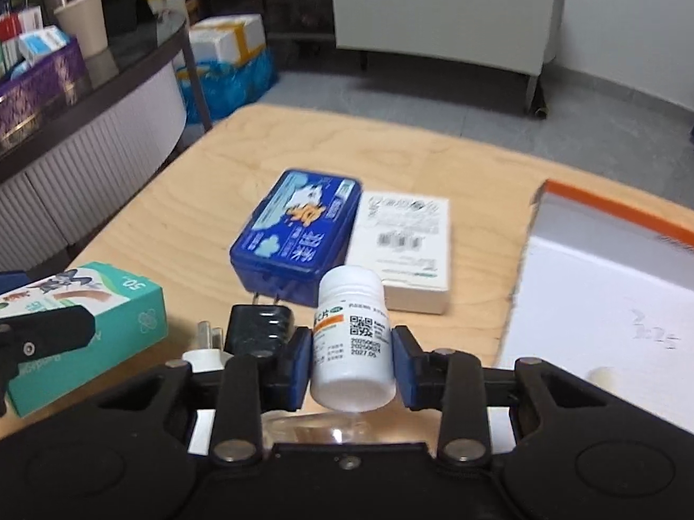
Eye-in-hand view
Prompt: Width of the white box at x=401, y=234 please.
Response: Approximately 5.9 centimetres

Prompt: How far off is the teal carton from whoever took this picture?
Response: Approximately 16.2 centimetres

